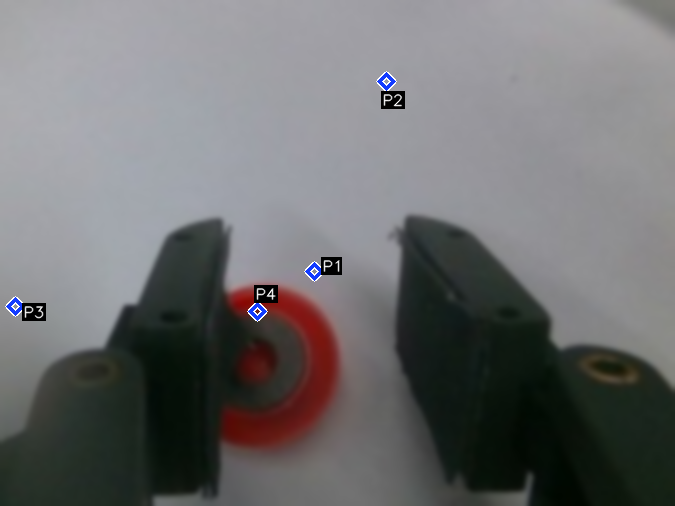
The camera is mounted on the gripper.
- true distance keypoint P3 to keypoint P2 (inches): 3.8
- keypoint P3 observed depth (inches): 5.1
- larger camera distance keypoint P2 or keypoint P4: keypoint P2
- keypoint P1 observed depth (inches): 5.0
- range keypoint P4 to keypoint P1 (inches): 0.6
